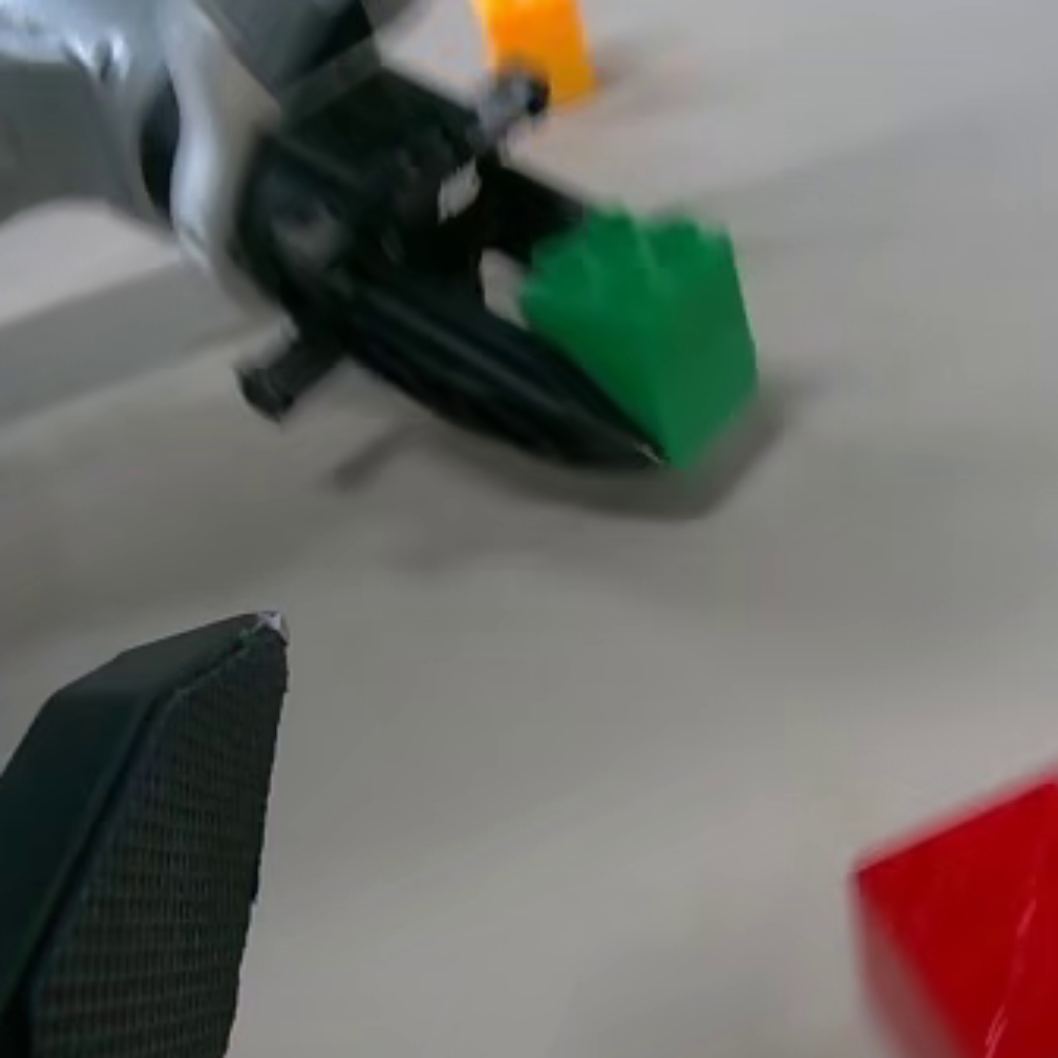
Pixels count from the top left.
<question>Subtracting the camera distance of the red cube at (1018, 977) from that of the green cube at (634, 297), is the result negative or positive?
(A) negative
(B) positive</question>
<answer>B</answer>
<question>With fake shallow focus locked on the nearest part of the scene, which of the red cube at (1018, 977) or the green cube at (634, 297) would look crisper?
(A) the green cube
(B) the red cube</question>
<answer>B</answer>
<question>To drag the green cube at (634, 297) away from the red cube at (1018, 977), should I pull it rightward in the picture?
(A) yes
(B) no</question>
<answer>B</answer>
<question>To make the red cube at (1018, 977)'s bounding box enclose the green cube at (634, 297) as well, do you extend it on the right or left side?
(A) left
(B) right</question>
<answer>A</answer>
